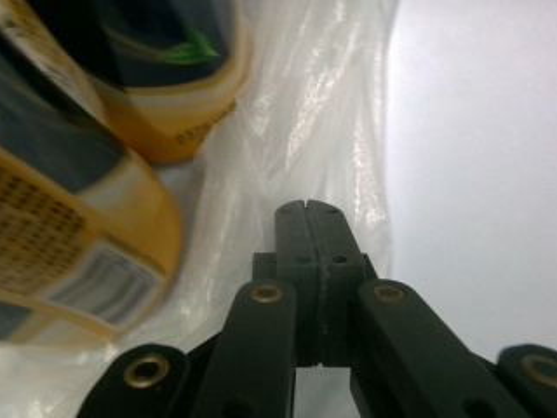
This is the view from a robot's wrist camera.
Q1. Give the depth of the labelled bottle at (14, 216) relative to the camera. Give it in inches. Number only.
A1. 2.4

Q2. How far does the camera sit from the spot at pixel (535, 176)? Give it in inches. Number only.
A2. 4.5

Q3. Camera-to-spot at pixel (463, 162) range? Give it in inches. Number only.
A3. 4.7

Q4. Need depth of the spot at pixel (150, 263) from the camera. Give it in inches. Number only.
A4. 3.8

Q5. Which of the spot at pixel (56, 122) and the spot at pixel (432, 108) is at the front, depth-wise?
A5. spot at pixel (56, 122)

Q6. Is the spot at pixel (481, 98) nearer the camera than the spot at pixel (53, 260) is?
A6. Nope.

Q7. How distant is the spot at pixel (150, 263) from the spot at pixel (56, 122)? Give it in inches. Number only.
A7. 1.7

